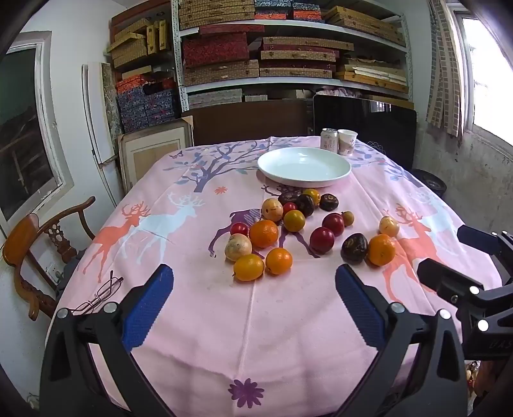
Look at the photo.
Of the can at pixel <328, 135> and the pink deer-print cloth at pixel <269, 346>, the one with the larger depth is the can.
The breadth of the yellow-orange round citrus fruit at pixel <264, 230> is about 4.4 centimeters.
